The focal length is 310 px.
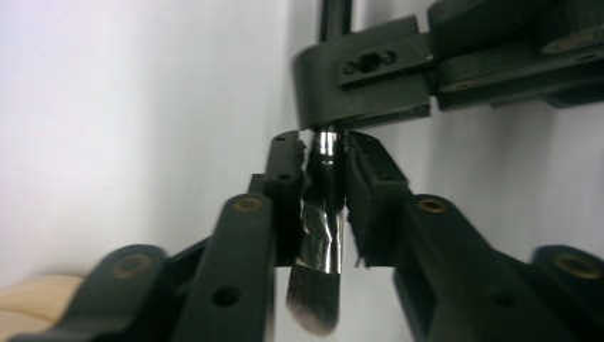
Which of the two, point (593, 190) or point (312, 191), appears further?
point (593, 190)

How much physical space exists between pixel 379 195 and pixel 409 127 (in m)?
0.084

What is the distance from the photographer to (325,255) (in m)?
0.095

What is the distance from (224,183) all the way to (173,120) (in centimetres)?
4.2

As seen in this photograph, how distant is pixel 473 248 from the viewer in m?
0.061

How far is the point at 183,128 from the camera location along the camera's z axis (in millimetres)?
161

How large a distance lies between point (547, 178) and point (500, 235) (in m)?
0.035

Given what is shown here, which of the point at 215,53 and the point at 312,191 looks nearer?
the point at 312,191

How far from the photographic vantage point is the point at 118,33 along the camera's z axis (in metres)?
0.157

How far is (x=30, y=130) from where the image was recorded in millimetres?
169

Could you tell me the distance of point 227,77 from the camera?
156mm

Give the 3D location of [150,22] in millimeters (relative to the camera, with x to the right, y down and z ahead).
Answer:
(-77, -76, 155)

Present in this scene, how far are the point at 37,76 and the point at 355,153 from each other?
0.178 metres

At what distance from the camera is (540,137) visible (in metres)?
0.145

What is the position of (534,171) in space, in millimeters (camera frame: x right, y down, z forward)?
(112, 0, 148)

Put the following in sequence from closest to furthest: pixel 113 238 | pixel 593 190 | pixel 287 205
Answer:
pixel 287 205
pixel 593 190
pixel 113 238

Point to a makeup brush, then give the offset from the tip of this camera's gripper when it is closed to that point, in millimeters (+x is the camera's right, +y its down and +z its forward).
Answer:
[321, 235], offset (-4, 18, -17)

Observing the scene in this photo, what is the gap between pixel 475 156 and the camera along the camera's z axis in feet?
0.490
